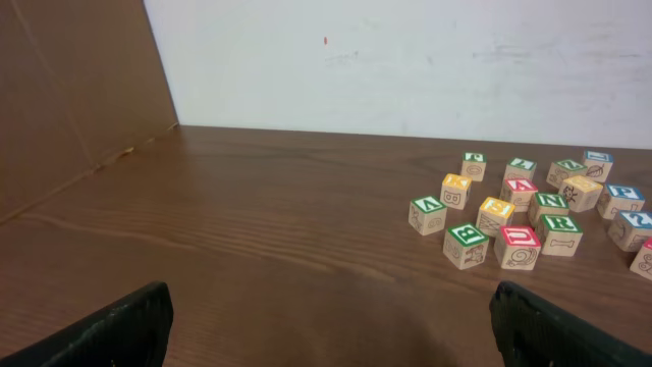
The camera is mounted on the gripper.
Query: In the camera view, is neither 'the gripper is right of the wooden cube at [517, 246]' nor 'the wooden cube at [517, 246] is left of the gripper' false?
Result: No
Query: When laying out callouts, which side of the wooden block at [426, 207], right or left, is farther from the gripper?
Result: Right
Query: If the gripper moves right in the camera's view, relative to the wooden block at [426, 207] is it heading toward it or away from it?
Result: Toward it
